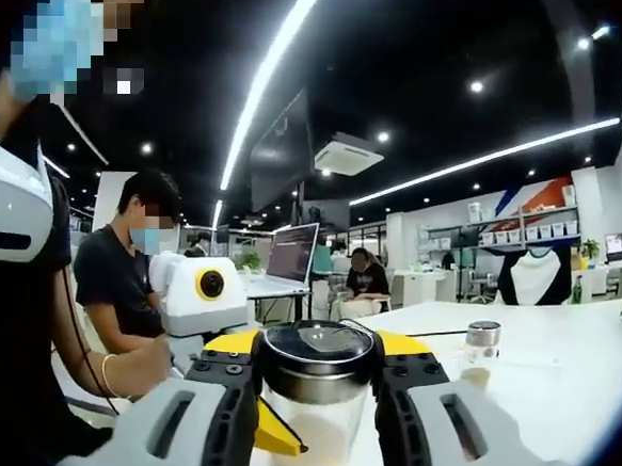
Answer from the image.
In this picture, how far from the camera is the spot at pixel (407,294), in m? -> 3.27
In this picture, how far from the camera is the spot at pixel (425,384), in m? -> 0.05
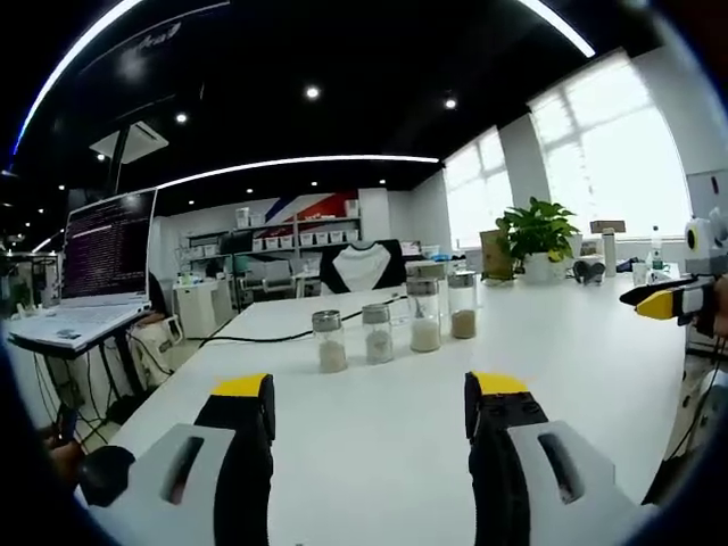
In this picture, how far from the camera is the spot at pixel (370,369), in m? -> 0.34
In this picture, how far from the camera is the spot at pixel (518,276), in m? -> 1.07
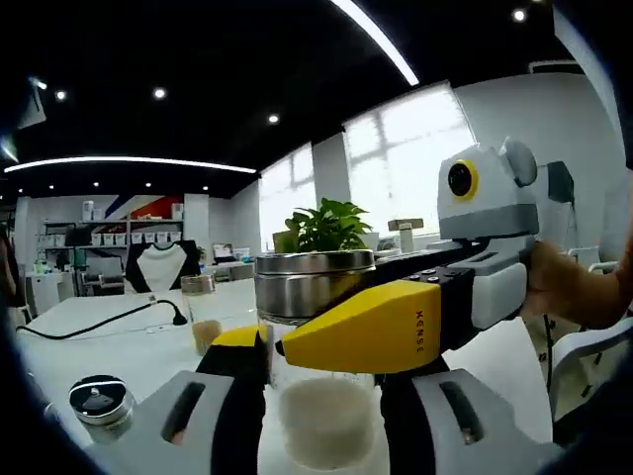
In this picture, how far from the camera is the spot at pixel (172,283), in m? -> 0.84
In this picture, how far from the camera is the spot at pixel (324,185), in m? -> 3.05
